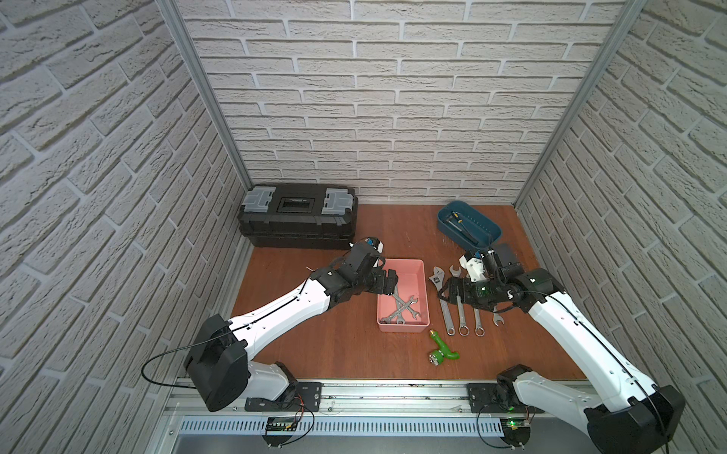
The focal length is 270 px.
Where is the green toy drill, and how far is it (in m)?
(436, 358), 0.792 m
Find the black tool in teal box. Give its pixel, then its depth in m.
(454, 218), 1.170 m
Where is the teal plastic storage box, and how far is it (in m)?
(476, 233), 1.142 m
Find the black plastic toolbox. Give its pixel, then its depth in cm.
(328, 216), 93.0 cm
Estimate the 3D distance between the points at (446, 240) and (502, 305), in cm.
31.2
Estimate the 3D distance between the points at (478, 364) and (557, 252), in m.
0.520
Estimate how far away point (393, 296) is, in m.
0.938
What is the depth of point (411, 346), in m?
0.851
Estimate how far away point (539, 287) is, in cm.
51.4
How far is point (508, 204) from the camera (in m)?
1.248
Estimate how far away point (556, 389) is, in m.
0.555
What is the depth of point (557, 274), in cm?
100.6
